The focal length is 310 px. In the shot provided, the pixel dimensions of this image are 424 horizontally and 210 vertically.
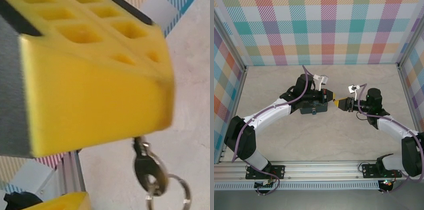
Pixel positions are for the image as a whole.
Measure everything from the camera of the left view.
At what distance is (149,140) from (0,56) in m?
0.462

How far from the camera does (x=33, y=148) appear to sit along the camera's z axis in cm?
8.9

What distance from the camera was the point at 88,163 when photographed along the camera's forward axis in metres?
0.698

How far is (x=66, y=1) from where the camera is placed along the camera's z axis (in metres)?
0.102

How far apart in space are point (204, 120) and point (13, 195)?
30.9 cm

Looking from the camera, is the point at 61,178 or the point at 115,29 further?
the point at 61,178

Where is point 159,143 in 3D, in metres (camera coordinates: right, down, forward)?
(0.089, 0.062, 0.506)

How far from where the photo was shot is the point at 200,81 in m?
0.500

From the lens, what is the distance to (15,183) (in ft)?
2.766

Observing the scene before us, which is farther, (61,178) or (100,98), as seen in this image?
(61,178)

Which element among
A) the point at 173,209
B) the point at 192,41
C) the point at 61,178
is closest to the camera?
the point at 173,209

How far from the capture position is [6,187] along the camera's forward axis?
84.2 cm

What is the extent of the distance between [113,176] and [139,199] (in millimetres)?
111

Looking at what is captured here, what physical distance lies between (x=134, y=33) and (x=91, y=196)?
0.541m

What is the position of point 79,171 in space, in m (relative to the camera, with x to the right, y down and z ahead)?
(-0.054, 0.145, 0.710)

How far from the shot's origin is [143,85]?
0.258 ft

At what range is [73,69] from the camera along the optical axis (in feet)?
0.259
